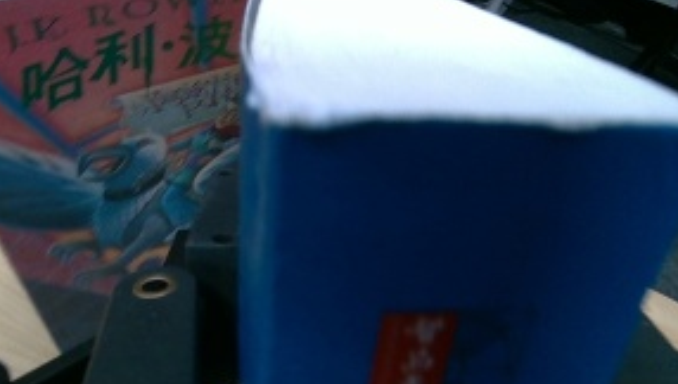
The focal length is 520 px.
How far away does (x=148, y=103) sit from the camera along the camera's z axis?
209 mm

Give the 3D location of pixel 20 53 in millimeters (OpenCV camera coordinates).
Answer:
(-104, -45, 157)

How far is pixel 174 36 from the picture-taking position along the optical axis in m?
0.191

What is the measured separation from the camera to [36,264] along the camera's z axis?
8.71 inches

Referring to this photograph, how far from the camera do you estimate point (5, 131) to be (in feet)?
0.557

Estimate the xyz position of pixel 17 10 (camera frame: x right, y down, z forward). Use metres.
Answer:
(-0.100, -0.056, 0.148)

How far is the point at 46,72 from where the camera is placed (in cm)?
16.7

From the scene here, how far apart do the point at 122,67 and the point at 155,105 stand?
1.10 inches

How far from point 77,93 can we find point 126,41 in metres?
0.027

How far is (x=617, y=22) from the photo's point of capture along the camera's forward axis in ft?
6.388

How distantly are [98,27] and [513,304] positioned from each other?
16.9 cm

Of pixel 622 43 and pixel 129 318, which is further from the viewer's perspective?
pixel 622 43

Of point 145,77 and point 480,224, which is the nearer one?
point 480,224

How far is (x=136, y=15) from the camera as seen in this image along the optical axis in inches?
6.86

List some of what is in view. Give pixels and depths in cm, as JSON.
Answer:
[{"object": "colourful paperback", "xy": [84, 141], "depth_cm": 19.8}, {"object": "blue book", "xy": [453, 259], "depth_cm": 4.8}]

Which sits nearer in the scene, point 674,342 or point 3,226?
point 3,226

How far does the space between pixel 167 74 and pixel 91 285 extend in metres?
0.126

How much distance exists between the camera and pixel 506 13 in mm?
1923
